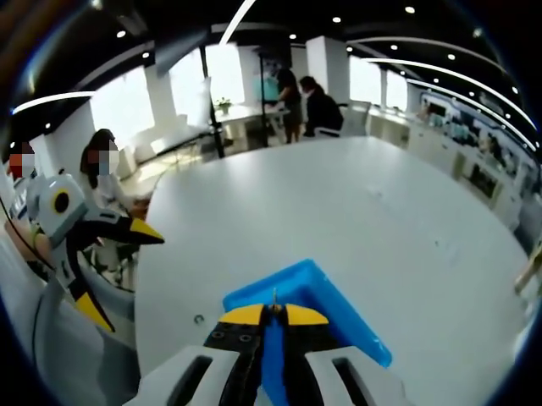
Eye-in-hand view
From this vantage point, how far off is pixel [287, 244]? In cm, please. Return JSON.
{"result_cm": 31.8}
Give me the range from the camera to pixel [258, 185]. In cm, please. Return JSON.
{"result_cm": 48.5}
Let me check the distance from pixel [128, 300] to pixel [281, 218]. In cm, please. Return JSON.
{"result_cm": 34.8}
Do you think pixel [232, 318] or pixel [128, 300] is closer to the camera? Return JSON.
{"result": "pixel [232, 318]"}
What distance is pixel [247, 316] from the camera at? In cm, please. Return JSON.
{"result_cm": 8.3}
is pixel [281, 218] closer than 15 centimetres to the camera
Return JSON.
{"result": false}
